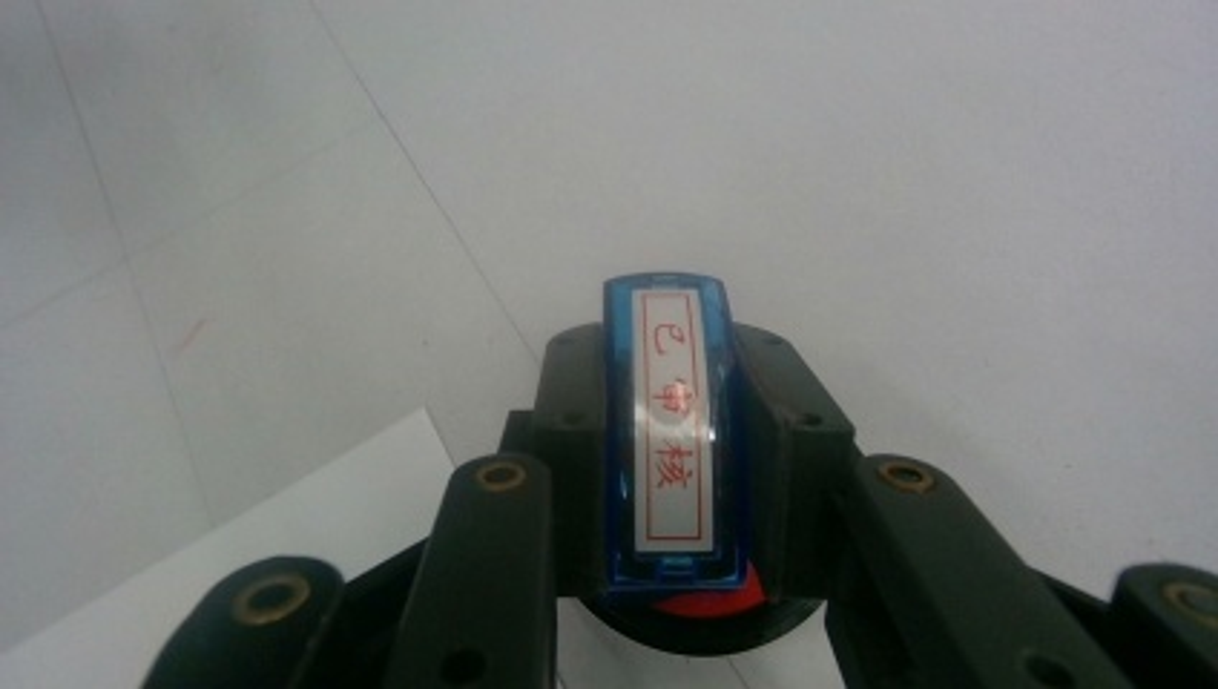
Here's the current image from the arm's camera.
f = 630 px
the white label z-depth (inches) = 3
